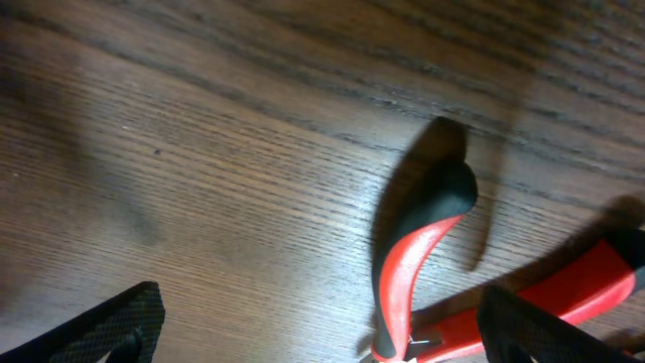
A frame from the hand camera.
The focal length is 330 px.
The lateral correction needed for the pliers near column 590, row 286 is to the right.
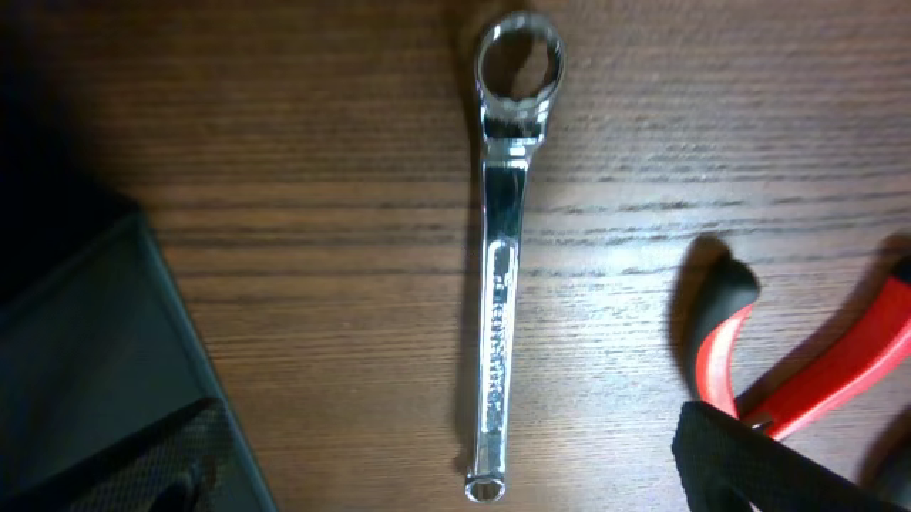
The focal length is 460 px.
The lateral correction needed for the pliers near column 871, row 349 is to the right.
